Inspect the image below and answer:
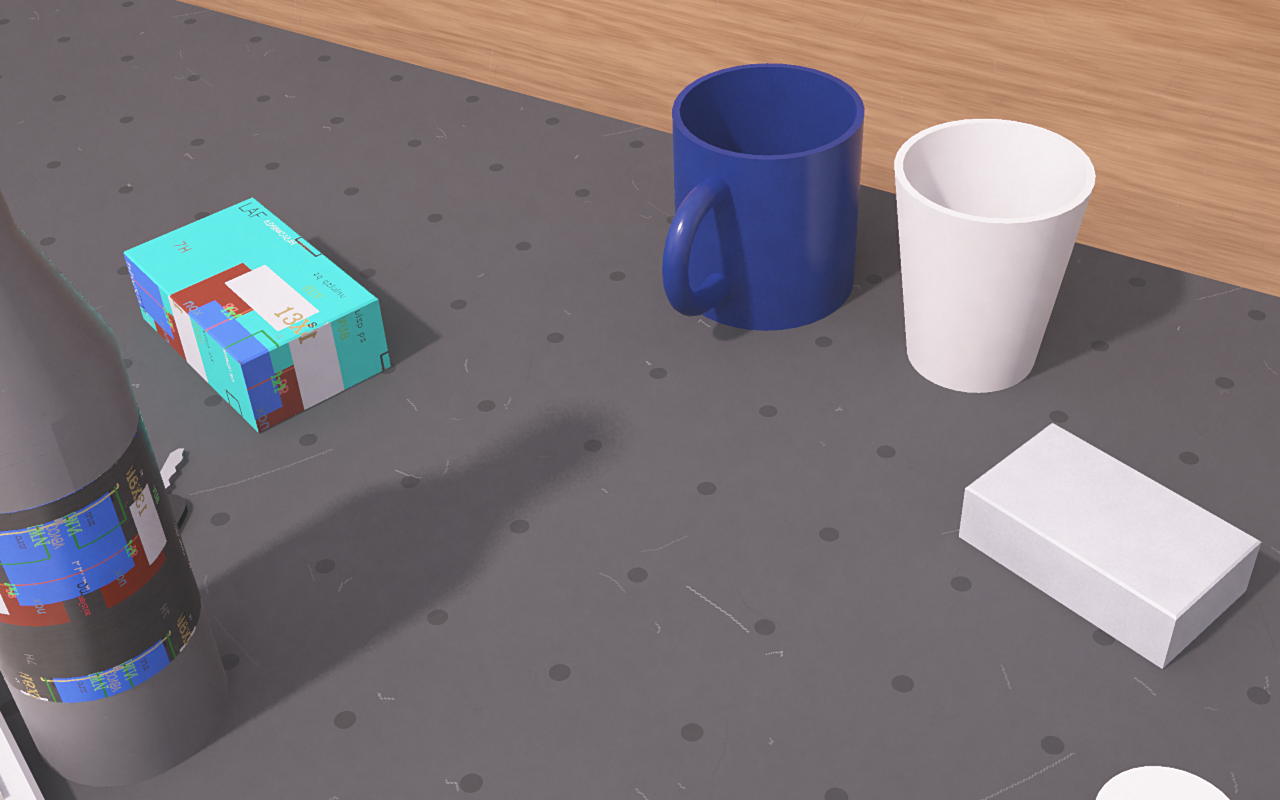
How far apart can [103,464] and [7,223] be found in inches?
2.66

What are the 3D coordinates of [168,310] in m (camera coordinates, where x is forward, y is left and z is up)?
(0.609, 0.187, 0.035)

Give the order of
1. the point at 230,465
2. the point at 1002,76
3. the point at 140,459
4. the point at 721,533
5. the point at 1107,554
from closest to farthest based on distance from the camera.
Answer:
the point at 140,459, the point at 1107,554, the point at 721,533, the point at 230,465, the point at 1002,76

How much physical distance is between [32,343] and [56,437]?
25mm

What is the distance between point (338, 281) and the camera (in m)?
0.60

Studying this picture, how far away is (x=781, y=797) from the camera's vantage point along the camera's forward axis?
452 mm

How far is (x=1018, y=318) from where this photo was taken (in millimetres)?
561

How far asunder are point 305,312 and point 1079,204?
28.7 centimetres

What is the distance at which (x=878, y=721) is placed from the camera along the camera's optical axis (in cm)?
47.2

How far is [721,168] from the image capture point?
22.85 inches

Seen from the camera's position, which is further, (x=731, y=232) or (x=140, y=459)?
(x=731, y=232)

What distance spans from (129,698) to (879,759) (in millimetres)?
221

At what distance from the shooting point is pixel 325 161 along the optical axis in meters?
0.74

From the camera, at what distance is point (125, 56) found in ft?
2.72

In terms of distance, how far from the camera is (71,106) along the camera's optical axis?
0.79 metres

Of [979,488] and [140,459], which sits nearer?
[140,459]

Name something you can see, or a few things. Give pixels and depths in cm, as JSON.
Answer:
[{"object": "mug", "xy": [764, 204], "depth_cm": 58.4}, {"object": "cup", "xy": [984, 263], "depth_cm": 54.0}]

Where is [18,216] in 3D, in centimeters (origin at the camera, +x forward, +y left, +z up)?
(71.1, 28.8, 8.5)
